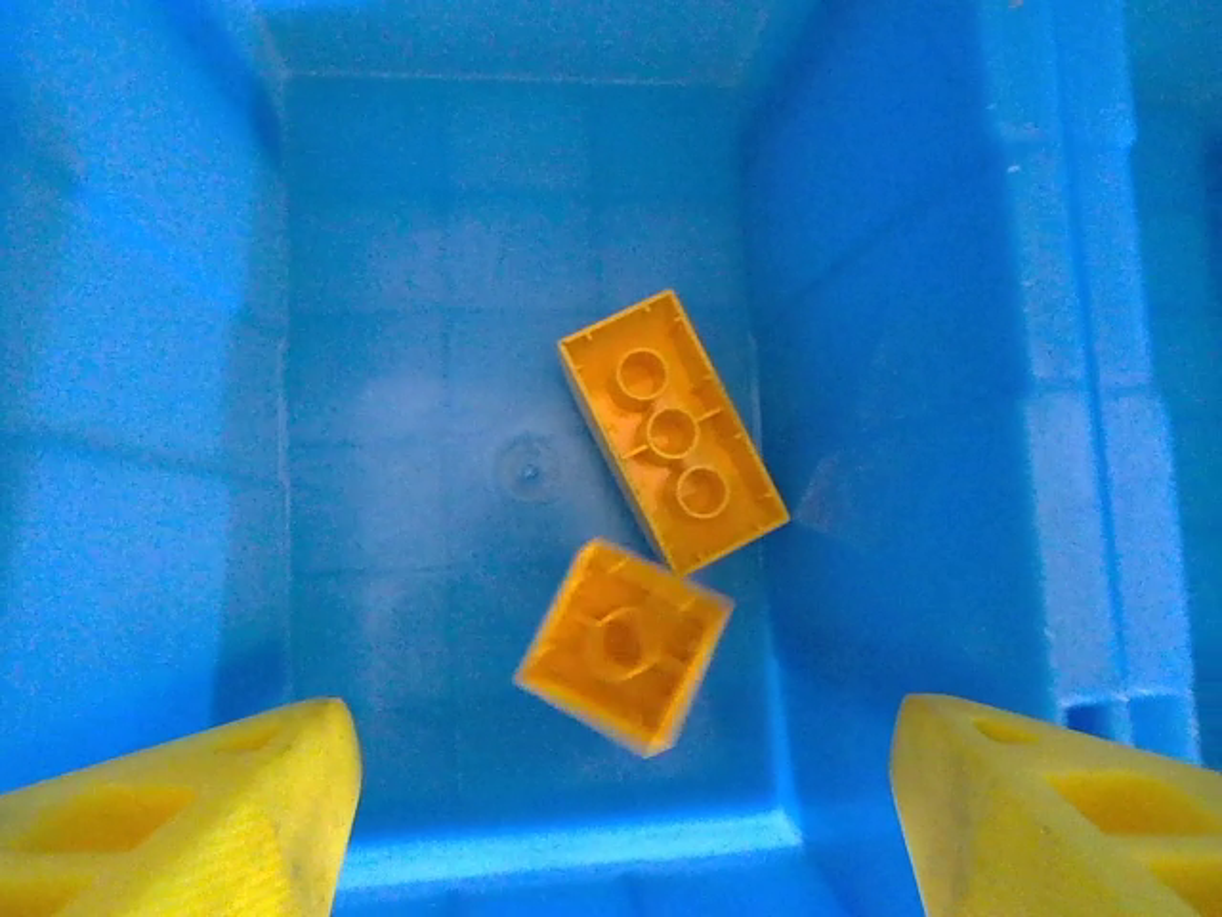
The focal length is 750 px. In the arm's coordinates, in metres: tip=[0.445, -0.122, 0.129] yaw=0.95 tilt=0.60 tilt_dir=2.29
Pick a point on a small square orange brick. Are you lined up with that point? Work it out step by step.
Small square orange brick: at (623, 646)
Where the gripper would land, going straight down: (577, 667)
Offset right in the picture ≈ 0.009 m
Offset up in the picture ≈ 0.004 m
Picture right, in the arm's axes = (cos(yaw), sin(yaw)) = (cos(0.95), sin(0.95)) = (0.582, 0.813)
Picture up, in the arm's axes = (-sin(yaw), cos(yaw)) = (-0.813, 0.582)
Move = offset right × picture right + offset up × picture up = 0.009 × (0.582, 0.813) + 0.004 × (-0.813, 0.582) = (0.002, 0.010) m
New position = tip + move = (0.445, -0.122) + (0.002, 0.010) = (0.447, -0.112) m
Distance to move = √(0.002² + 0.010²) = 0.010 m
Lined up (within 0.02 m)? 0.010 < 0.02, so yes
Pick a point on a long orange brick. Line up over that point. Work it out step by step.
Long orange brick: at (673, 430)
Where the gripper would land, going straight down: (577, 667)
Offset right in the picture ≈ 0.024 m
Offset up in the picture ≈ 0.051 m
Picture right, in the arm's axes = (cos(yaw), sin(yaw)) = (cos(0.95), sin(0.95)) = (0.582, 0.813)
Picture up, in the arm's axes = (-sin(yaw), cos(yaw)) = (-0.813, 0.582)
Move = offset right × picture right + offset up × picture up = 0.024 × (0.582, 0.813) + 0.051 × (-0.813, 0.582) = (-0.027, 0.049) m
New position = tip + move = (0.445, -0.122) + (-0.027, 0.049) = (0.418, -0.073) m
Distance to move = √((-0.027)² + 0.049²) = 0.056 m
Already lined up (within 0.02 m)? 0.056 ≥ 0.02, so no
